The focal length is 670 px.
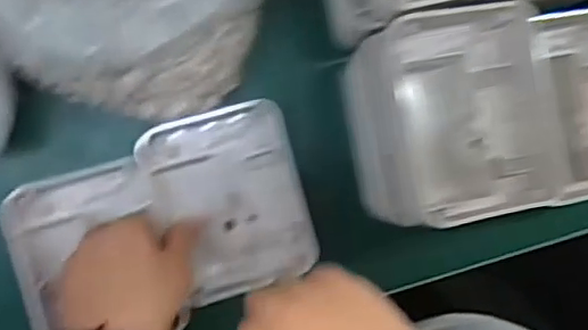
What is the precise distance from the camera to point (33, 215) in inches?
19.07

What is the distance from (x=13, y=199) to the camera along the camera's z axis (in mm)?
466

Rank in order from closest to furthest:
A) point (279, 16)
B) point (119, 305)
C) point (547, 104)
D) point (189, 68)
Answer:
point (119, 305), point (547, 104), point (189, 68), point (279, 16)

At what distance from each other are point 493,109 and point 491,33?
0.049 metres

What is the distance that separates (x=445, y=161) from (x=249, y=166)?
0.493 feet

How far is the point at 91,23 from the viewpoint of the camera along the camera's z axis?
17.09 inches

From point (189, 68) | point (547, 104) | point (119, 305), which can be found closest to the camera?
point (119, 305)

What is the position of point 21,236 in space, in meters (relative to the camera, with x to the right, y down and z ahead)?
(-0.186, 0.049, 0.464)

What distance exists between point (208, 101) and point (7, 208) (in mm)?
157

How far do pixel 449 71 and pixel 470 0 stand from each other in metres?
0.046

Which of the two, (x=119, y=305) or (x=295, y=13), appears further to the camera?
(x=295, y=13)

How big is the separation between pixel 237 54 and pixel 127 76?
0.259ft

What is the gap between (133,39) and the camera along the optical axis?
1.451 feet

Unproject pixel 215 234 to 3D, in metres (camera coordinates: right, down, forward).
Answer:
(-0.058, 0.051, 0.497)

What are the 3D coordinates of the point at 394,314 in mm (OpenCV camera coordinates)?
(50, 75, 336)

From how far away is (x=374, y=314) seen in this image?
336mm

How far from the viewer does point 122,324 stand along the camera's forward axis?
37.3 cm

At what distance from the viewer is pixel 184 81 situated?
478 mm

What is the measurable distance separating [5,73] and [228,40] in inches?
5.91

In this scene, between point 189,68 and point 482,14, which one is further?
point 189,68

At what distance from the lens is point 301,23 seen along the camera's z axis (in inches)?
20.39

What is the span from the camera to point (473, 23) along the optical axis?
1.404ft
